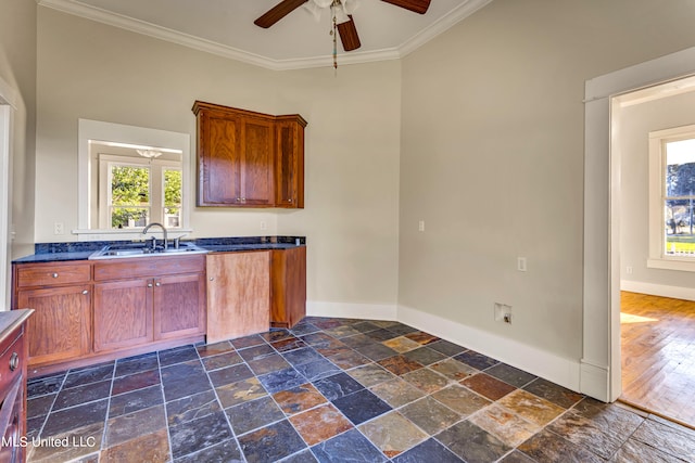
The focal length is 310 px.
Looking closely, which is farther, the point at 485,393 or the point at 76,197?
the point at 76,197

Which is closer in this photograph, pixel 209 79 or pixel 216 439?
pixel 216 439

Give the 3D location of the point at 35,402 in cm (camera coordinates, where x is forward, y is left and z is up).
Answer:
(205, 204, -112)

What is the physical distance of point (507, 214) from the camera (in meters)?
2.64

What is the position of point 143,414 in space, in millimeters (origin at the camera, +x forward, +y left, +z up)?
(1927, 1254, -1130)

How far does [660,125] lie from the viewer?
466cm

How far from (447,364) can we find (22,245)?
358 cm

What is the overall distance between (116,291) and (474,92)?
3605 millimetres

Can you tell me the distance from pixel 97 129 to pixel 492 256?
12.7 feet

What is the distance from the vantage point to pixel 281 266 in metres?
3.44

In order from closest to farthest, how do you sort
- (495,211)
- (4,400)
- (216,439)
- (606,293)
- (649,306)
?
(4,400), (216,439), (606,293), (495,211), (649,306)

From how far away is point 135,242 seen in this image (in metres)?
3.18

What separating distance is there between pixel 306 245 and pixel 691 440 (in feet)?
11.1

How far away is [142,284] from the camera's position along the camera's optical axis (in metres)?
2.75

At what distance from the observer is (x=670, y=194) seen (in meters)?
4.69

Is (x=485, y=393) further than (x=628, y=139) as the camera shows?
No

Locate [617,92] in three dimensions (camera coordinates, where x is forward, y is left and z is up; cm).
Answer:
(199, -172, 88)

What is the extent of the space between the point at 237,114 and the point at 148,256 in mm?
1763

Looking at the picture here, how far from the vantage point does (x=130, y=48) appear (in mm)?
3127

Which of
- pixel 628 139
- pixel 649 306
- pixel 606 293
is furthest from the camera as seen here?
pixel 628 139

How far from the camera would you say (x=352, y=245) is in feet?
12.6

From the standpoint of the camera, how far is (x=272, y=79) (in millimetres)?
3939

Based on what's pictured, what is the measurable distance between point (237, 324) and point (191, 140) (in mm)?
2072
